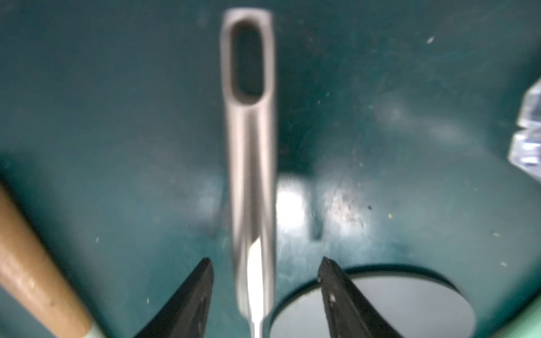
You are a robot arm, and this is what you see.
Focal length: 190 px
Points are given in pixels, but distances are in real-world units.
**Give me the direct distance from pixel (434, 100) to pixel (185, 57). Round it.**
Best guess: 9 cm.

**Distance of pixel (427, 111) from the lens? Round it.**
7 cm, roughly.

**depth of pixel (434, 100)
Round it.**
7 cm, roughly.

